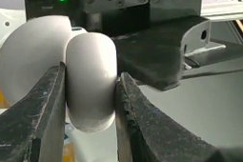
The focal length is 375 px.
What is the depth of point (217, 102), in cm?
289.7
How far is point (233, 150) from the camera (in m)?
0.037
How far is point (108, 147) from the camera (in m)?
2.768
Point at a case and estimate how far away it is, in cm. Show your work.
Position in the image: (93, 67)
Edge pixels: (90, 32), (93, 131)
Span in pixels = sqrt((93 - 90)^2 + (131 - 32)^2) = 99 px
Actual span ≈ 3.9 cm
Distance = focal length * actual span / span in pixels = 375 * 3.9 / 99 = 14.8 cm
